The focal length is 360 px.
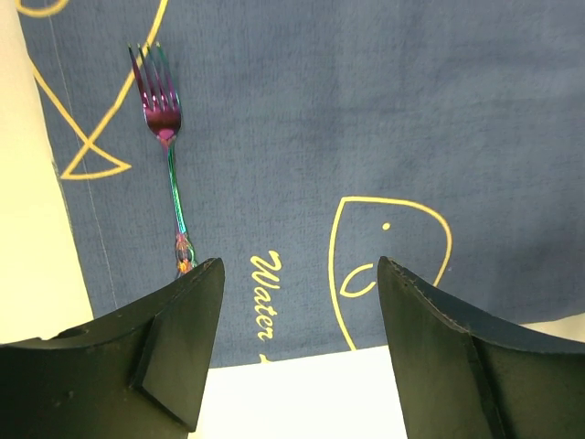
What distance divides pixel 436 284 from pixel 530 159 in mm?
139

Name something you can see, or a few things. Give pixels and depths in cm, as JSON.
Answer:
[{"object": "rainbow-tinted fork", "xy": [166, 137], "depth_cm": 26.8}]

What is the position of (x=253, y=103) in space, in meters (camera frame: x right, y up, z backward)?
(-0.033, 0.088, -0.269)

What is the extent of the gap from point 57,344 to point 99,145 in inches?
9.45

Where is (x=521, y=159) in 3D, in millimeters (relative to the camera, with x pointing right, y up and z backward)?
(198, 53, -312)

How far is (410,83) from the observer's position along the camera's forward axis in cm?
28.1

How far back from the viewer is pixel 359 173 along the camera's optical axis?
29.6 cm

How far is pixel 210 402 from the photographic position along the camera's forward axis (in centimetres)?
34.3

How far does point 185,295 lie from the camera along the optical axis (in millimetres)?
102

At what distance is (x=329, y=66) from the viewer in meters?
0.269

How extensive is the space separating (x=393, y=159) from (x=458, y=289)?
0.480 ft

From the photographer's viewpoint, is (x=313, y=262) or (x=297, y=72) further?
(x=313, y=262)

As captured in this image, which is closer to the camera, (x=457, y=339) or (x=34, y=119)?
(x=457, y=339)

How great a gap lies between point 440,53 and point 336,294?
8.60 inches

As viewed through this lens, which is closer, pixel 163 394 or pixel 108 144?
pixel 163 394

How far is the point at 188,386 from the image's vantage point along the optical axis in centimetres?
10.5

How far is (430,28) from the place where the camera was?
0.271m

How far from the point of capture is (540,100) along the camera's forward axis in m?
0.299
